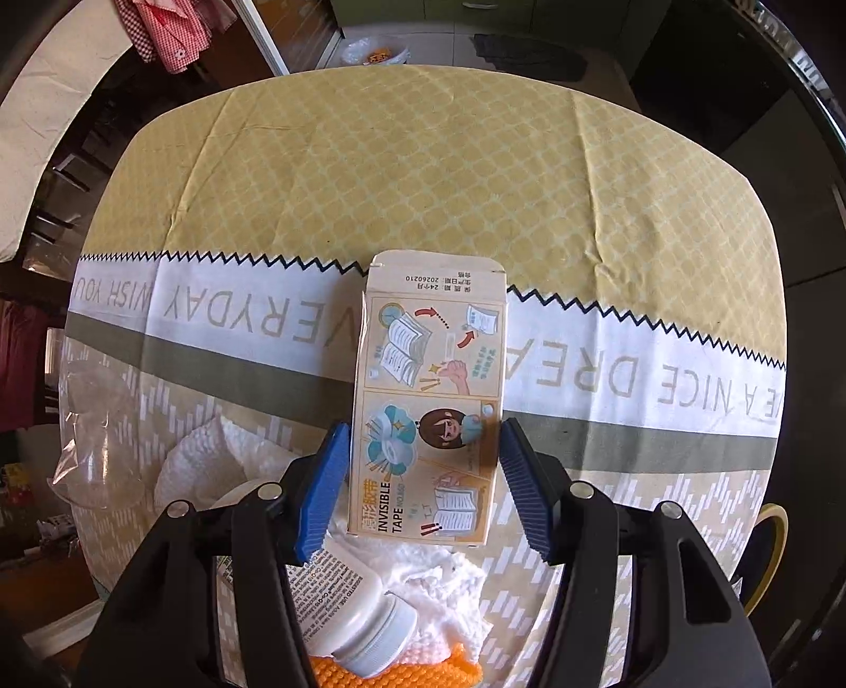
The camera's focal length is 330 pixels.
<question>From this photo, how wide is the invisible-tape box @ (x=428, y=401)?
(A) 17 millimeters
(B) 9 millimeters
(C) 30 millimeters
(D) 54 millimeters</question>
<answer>D</answer>
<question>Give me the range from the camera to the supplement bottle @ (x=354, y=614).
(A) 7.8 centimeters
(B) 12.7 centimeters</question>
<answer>A</answer>
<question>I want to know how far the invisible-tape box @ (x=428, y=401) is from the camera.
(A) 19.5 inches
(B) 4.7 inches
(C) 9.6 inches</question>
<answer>B</answer>
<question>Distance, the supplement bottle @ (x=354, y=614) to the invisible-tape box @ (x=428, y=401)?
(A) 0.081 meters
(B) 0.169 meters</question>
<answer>A</answer>
